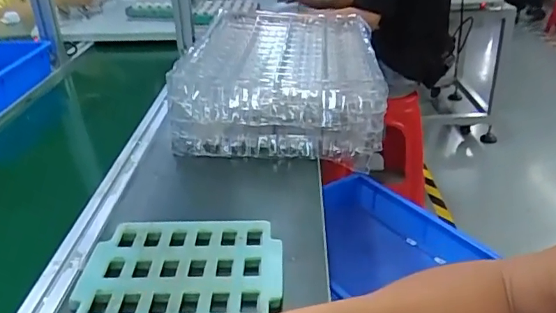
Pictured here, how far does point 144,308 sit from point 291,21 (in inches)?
33.39

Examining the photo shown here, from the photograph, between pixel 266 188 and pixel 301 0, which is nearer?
pixel 266 188

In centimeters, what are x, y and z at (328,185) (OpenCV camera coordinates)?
(11.3, 6.3, 110.1)

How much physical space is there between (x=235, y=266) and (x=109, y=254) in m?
0.152

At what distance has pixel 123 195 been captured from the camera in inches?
29.45

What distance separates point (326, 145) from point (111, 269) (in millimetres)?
389

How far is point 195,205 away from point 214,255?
0.197 metres

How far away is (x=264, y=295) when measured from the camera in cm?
53.9

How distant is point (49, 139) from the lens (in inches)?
47.20

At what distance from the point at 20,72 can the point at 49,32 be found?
0.938 feet

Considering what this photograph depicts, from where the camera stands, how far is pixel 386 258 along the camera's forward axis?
1.011 metres

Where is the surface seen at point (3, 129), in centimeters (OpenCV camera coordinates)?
(-56.8, -5.6, 103.2)

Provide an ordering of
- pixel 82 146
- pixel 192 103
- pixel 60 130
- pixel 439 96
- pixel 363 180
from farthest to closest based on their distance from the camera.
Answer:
pixel 439 96 → pixel 82 146 → pixel 60 130 → pixel 363 180 → pixel 192 103

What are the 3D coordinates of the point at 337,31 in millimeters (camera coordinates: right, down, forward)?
(140, -293, 1167)

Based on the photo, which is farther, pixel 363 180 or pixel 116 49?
pixel 116 49

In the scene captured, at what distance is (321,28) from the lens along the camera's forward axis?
1.170 metres

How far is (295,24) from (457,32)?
84.5 cm

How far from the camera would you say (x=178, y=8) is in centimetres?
129.1

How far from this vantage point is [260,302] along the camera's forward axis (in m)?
0.537

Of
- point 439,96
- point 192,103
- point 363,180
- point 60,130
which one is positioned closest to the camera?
point 192,103

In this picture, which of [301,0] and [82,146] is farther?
[301,0]

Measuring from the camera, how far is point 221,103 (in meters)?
0.798

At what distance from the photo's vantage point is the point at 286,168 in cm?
81.1
